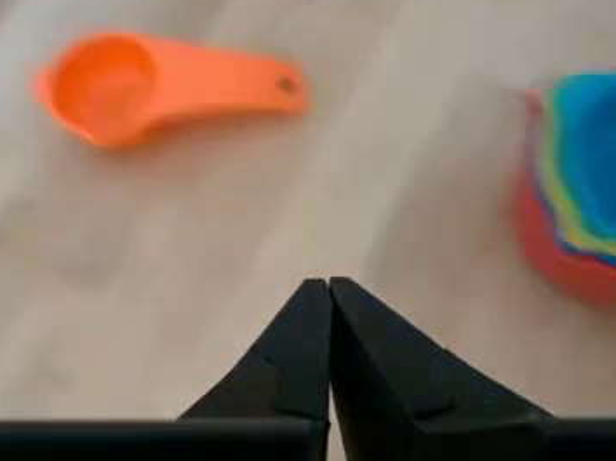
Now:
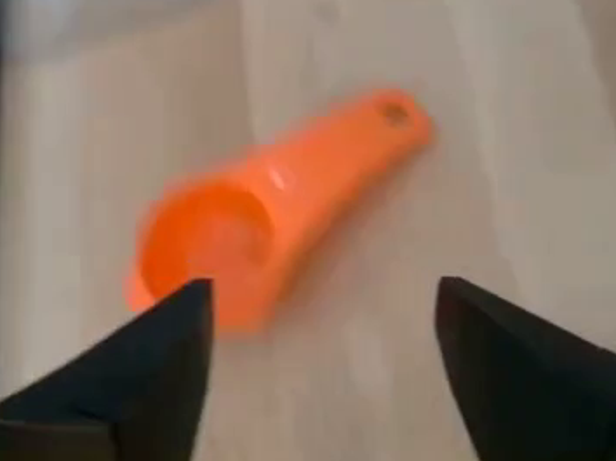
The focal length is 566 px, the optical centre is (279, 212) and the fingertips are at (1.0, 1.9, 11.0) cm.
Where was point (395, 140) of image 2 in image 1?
[272, 102]
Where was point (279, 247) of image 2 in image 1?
[150, 111]
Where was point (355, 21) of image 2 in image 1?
[320, 14]
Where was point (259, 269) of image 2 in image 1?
[127, 115]
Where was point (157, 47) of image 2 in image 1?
out of view
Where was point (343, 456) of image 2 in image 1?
[100, 262]
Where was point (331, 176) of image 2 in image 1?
[218, 93]
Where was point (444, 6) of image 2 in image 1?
[375, 45]
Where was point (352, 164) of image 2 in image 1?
[237, 95]
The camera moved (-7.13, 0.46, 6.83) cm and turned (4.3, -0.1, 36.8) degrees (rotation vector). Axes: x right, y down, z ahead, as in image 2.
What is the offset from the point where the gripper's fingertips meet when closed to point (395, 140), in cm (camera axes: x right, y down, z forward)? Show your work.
Match in image 1: (272, 102)
Lens distortion: small
With the camera's turn undone = (272, 102) rotated by (-4.3, 0.1, -36.8) degrees = (222, 168)
Parallax in x = 222 - 395 = -173 px
Pixels from centre = 222 - 279 = -57 px
Depth = (focal length × move right - pixels from centre × move ahead) / parallax = (566 × (-7.13) - (-57) × 6.83) / (-173) = (-4035.58 - (-389.31)) / (-173) = -3646.27 / (-173) = 21.1 cm
Right of the camera = (x - centre x) × depth / focal length = (395 - 279) × 21.1 / 566 = 4.3 cm
Down from the camera = (y - centre y) × depth / focal length = (140 - 212) × 21.1 / 566 = -2.7 cm
Offset = (right, down, depth) - fingertips = (4.3, -2.7, 21.1) - (1.0, 1.9, 11.0) = (3.3, -4.6, 10.1) cm
Would the fingertips close on that exact spot? no
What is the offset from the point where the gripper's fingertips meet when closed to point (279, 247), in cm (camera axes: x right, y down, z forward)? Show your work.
Match in image 1: (150, 111)
Lens distortion: small
With the camera's turn undone = (150, 111) rotated by (-4.3, 0.1, -36.8) degrees = (130, 248)
Parallax in x = 130 - 279 = -149 px
Pixels from centre = 130 - 279 = -149 px
Depth = (focal length × move right - pixels from centre × move ahead) / parallax = (566 × (-7.13) - (-149) × 6.83) / (-149) = (-4035.58 - (-1017.67)) / (-149) = -3017.91 / (-149) = 20.3 cm
Right of the camera = (x - centre x) × depth / focal length = (279 - 279) × 20.3 / 566 = 0.0 cm
Down from the camera = (y - centre y) × depth / focal length = (247 - 212) × 20.3 / 566 = 1.3 cm
Offset = (right, down, depth) - fingertips = (0.0, 1.3, 20.3) - (1.0, 1.9, 11.0) = (-1.0, -0.6, 9.3) cm
Would the fingertips close on that exact spot? no
